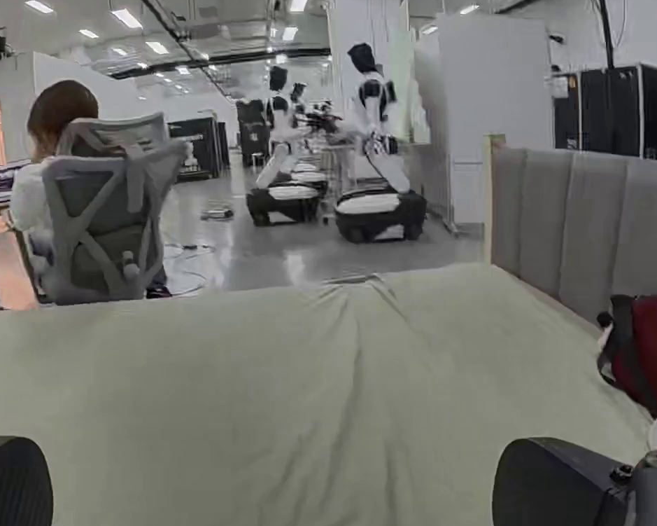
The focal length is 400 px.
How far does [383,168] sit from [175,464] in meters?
2.827

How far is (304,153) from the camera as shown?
392.3cm

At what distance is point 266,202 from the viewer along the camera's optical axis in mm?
3678

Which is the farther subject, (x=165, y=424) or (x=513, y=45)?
(x=513, y=45)

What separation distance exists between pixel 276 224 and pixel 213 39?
548.9 cm

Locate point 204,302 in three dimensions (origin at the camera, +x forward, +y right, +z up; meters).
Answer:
(1.004, -0.322, -0.107)

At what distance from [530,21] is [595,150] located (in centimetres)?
163.8

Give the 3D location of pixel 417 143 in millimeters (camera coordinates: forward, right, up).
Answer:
(3433, 815, 1060)

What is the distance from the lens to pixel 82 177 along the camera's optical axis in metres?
0.955

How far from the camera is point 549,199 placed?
0.860 m

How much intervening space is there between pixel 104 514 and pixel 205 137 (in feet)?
23.327

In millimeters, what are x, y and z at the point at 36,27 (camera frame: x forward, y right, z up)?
(5371, -5537, 4591)

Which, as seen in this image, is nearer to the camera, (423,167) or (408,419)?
(408,419)

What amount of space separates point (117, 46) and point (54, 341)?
7.904m

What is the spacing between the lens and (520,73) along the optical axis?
9.018 feet

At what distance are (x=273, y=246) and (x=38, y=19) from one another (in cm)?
719.7

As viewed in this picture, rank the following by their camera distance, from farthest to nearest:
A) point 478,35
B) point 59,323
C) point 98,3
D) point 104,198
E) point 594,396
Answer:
1. point 98,3
2. point 478,35
3. point 104,198
4. point 59,323
5. point 594,396

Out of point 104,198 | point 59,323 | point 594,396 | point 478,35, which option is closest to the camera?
point 594,396

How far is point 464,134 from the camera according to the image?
9.578 feet

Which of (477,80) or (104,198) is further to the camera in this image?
(477,80)

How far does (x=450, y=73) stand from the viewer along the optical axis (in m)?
2.762

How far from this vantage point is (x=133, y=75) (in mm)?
6569

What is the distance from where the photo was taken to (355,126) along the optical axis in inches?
109.66
